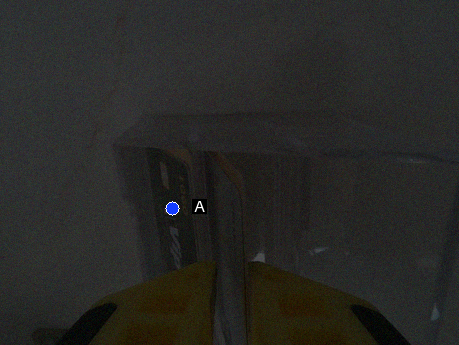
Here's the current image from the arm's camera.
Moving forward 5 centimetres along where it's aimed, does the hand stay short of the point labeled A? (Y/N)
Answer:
N
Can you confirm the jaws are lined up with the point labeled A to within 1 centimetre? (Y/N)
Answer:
N
